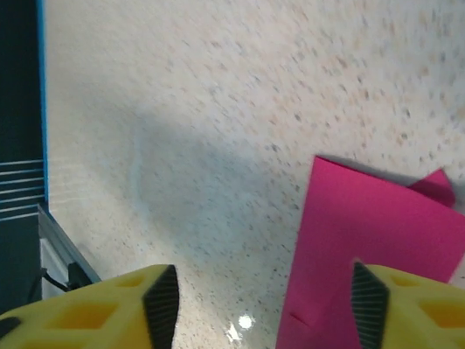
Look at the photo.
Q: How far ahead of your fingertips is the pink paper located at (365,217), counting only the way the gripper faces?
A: 74mm
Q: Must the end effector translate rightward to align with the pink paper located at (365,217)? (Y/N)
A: Y
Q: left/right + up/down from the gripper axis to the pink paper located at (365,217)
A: right: 52mm and down: 33mm
